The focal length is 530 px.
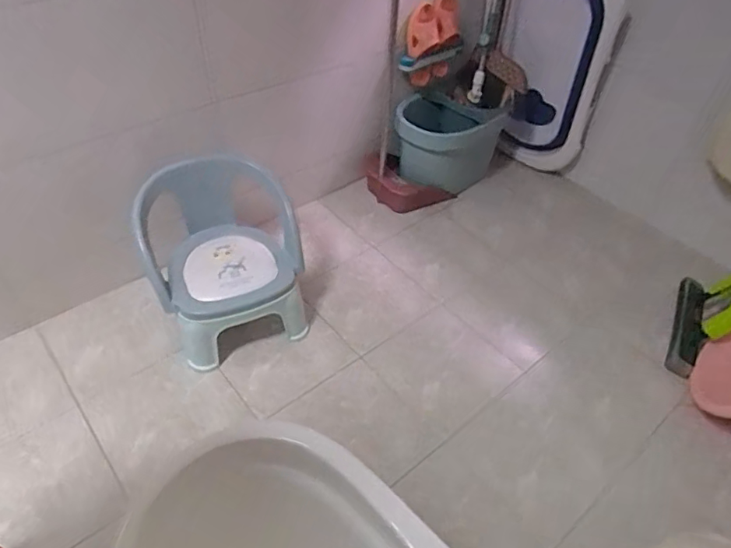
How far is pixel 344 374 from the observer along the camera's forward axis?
133.5cm

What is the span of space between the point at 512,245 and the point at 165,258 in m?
1.043

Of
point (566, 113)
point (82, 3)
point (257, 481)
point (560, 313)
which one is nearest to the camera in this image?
point (257, 481)

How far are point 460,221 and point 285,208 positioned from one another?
65.6cm

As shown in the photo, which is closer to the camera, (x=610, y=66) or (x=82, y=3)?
(x=82, y=3)

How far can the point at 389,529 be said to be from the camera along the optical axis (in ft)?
2.390

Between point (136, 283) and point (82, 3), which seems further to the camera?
point (136, 283)

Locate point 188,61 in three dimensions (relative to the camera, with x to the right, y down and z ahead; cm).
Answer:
(-43.2, -51.9, 130.3)

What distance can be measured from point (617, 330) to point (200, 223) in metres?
1.202

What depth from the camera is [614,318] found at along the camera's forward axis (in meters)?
1.539

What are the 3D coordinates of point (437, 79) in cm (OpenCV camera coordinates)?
(22.9, -62.1, 169.4)

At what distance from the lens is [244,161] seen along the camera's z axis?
1.315 meters

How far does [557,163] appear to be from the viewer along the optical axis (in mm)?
1916

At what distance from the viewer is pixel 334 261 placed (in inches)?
63.00

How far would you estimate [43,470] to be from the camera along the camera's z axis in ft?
3.713

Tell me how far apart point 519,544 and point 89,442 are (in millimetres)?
947

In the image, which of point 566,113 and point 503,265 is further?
point 566,113

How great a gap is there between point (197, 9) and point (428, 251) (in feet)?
2.992

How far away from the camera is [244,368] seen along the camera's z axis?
131.9 centimetres

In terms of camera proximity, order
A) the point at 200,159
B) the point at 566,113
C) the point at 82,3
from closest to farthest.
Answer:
the point at 82,3 → the point at 200,159 → the point at 566,113

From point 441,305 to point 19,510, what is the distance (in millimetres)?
1079

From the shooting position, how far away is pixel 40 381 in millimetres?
1287

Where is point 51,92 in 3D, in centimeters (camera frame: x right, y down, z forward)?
(-69.2, -40.1, 117.8)
